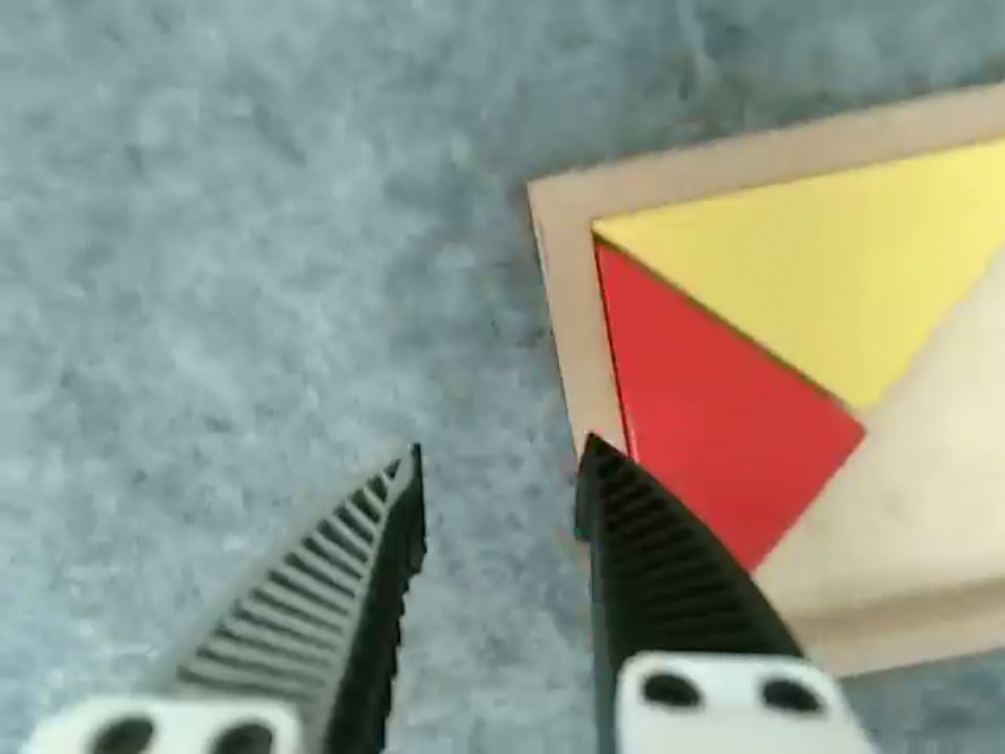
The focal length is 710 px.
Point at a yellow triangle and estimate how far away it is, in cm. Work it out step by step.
Pixel: (839, 267)
Edges: (798, 181), (841, 398)
Span in the image = √((841 − 798)² + (398 − 181)²) = 221 px
True span ≈ 4.4 cm
Depth = focal length × true span / span in the image = 710 × 4.4 / 221 = 14.1 cm
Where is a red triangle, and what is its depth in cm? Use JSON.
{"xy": [741, 439], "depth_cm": 14.7}
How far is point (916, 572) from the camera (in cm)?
16.1
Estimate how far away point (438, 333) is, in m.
0.147
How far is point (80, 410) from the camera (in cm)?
14.9
